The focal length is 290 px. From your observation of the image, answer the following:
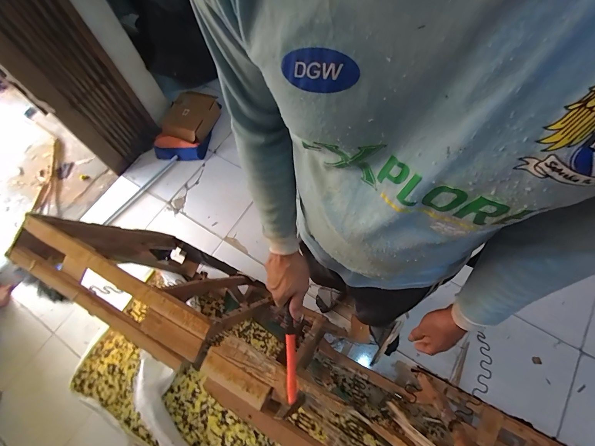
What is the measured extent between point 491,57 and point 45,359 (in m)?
1.843

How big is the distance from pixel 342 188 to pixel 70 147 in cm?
195.9

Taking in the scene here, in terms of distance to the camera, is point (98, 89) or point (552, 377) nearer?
point (552, 377)

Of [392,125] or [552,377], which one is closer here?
[392,125]

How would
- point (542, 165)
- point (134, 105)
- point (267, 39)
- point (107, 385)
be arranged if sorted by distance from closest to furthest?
point (542, 165) → point (267, 39) → point (107, 385) → point (134, 105)

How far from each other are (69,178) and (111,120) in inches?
18.98

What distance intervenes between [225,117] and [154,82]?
42.6cm

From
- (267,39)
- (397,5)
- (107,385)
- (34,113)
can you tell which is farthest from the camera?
(34,113)

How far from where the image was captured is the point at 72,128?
4.268 feet

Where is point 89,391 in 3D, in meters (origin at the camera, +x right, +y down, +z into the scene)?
(-0.760, 0.617, 1.071)

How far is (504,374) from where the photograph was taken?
114.7 centimetres

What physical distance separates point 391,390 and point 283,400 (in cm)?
62.8

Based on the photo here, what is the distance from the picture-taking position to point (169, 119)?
1666 millimetres

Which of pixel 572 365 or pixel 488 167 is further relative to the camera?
pixel 572 365

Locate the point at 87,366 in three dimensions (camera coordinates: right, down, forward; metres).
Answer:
(-0.792, 0.543, 1.101)

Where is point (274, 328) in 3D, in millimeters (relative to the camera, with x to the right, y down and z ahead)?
(-87, 401, 1111)

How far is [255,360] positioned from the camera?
605mm

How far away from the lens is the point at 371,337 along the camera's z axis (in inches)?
49.18

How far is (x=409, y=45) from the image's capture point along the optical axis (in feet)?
0.554

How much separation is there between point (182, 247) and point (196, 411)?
0.621m

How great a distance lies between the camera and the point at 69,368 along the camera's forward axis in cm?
139.8

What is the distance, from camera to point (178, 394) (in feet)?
3.424

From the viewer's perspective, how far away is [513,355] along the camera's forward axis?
46.29 inches
